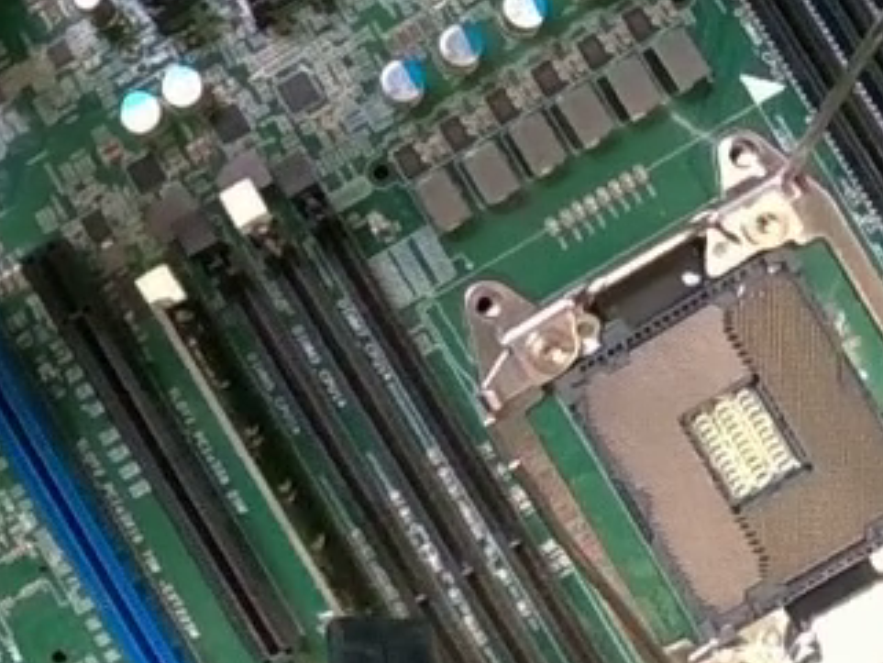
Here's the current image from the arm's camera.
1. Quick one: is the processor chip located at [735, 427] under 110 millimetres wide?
Yes
